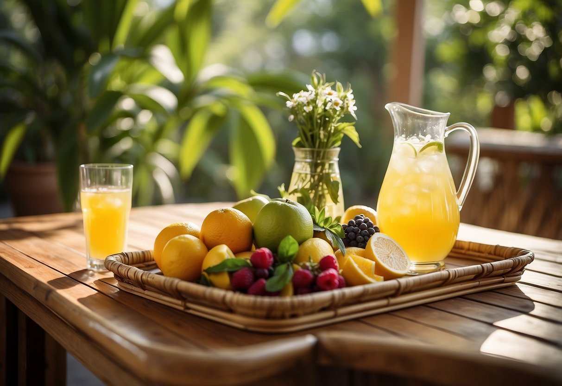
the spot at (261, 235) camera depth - 1.143 m
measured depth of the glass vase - 1.317 m
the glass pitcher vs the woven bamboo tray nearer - the woven bamboo tray
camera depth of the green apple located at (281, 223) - 1.125 m
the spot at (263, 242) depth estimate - 1.142 m
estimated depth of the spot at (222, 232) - 1.135 m
